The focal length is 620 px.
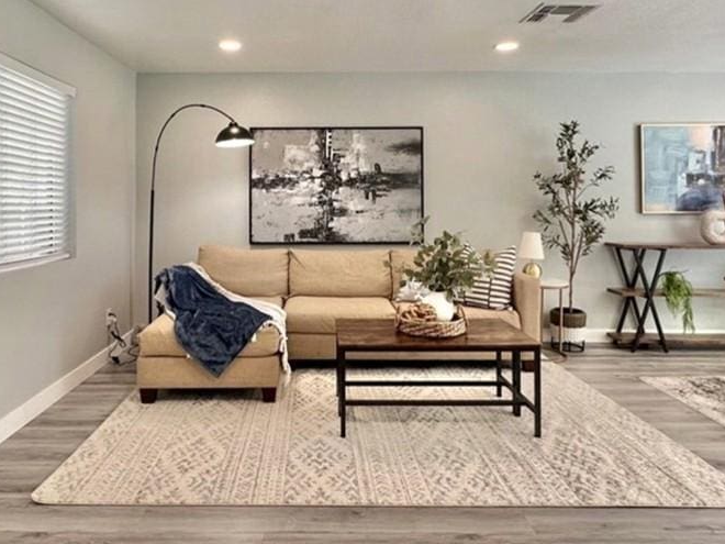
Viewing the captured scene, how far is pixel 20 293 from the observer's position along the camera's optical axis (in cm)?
339

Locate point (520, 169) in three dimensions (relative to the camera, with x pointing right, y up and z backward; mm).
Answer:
(1436, 934, -5731)

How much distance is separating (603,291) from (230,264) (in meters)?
3.42

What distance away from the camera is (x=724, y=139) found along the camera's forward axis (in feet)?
18.8

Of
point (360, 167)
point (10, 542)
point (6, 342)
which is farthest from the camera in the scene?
point (360, 167)

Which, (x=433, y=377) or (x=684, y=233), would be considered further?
(x=684, y=233)

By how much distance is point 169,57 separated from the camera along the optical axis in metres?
4.90

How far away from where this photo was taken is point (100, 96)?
4.63 metres

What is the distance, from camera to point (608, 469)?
2873 mm

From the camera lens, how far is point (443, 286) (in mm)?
3558

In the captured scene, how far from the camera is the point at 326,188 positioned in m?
5.61

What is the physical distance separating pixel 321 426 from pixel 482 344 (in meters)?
0.99

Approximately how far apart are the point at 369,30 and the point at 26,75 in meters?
2.14

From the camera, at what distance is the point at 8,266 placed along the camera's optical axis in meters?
3.38

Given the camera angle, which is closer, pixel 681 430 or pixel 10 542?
pixel 10 542

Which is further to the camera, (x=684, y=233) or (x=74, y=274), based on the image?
(x=684, y=233)

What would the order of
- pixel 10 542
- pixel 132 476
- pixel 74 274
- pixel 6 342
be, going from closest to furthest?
pixel 10 542, pixel 132 476, pixel 6 342, pixel 74 274

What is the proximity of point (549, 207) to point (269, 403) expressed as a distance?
3.27 meters

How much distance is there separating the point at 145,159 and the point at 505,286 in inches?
132

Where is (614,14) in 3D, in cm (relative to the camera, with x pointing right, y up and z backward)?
(158, 162, -397)

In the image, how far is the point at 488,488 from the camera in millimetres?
2655

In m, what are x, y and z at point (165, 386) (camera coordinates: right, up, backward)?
(-1.24, -0.71, -3.83)

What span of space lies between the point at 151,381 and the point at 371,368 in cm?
168
